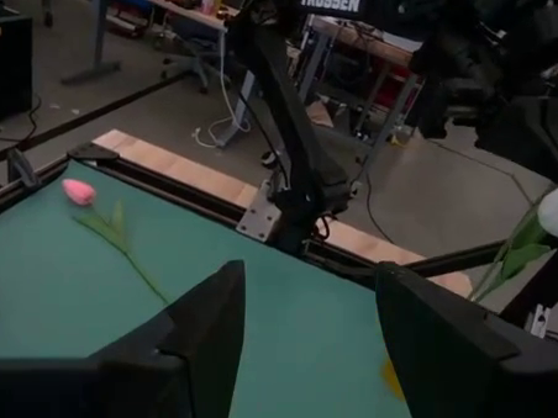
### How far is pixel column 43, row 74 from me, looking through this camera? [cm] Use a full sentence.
Looking through the camera, pixel column 43, row 74 is about 288 cm away.

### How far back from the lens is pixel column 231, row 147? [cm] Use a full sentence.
From the look of it, pixel column 231, row 147 is 292 cm from the camera.

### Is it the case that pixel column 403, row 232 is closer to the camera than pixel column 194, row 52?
yes

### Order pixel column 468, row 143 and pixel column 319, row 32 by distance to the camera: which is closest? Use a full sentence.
Of pixel column 468, row 143 and pixel column 319, row 32, the camera is closer to pixel column 319, row 32.

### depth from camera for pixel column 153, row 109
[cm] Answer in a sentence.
The distance from the camera to pixel column 153, row 109 comes out to 303 cm.

